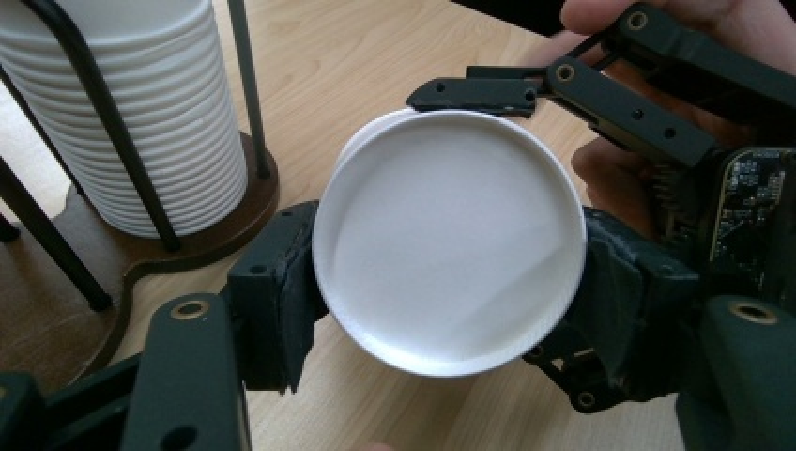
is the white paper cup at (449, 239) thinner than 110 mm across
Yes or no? Yes
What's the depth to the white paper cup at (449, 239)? 88 mm
